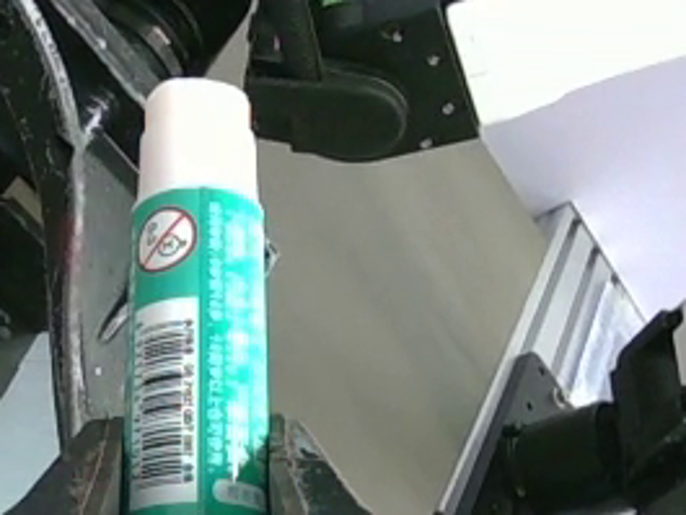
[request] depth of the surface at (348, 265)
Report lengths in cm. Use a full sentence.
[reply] The surface at (348, 265) is at a depth of 56.8 cm.
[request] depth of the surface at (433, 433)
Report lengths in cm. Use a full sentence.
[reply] The surface at (433, 433) is at a depth of 56.7 cm.
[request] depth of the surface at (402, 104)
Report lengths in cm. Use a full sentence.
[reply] The surface at (402, 104) is at a depth of 33.7 cm.
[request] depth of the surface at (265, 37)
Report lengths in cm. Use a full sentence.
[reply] The surface at (265, 37) is at a depth of 33.1 cm.
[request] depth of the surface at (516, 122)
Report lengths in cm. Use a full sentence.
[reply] The surface at (516, 122) is at a depth of 84.7 cm.
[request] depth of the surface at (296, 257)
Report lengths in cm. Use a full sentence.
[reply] The surface at (296, 257) is at a depth of 53.0 cm.
